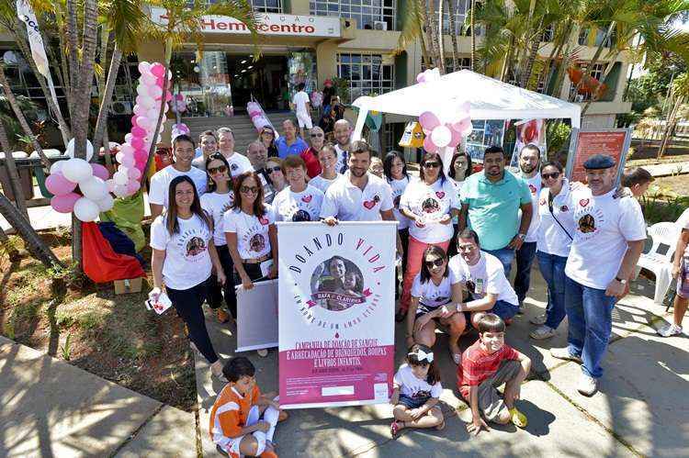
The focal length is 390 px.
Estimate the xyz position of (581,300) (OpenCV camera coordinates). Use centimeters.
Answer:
(195, 59, 320)

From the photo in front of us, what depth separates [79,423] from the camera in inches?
111

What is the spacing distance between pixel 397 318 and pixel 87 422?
108 inches

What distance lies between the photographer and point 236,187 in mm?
3164

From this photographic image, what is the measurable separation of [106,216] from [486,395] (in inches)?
184

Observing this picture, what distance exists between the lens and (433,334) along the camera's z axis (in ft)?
10.8

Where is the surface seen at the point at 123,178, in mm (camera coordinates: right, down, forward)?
(-2701, -618, 4754)

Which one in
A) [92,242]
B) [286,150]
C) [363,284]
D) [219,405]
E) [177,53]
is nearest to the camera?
[219,405]

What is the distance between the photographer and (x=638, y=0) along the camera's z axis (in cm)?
813

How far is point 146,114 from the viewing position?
226 inches

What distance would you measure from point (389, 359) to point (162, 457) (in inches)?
66.3

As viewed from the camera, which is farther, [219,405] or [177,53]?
[177,53]

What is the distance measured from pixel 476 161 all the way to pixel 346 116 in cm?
862

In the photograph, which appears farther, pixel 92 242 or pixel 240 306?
pixel 92 242

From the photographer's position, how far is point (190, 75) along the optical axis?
1468 centimetres

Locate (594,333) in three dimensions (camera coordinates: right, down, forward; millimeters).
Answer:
(1919, 803, 2980)

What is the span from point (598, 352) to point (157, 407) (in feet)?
11.2

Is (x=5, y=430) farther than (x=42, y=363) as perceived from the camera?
No

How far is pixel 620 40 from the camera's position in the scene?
8.87m

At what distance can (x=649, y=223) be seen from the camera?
252 inches

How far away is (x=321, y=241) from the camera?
285 centimetres

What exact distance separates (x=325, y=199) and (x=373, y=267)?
0.79 metres

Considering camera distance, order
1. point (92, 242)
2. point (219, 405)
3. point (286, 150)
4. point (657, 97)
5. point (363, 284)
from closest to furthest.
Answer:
1. point (219, 405)
2. point (363, 284)
3. point (92, 242)
4. point (286, 150)
5. point (657, 97)
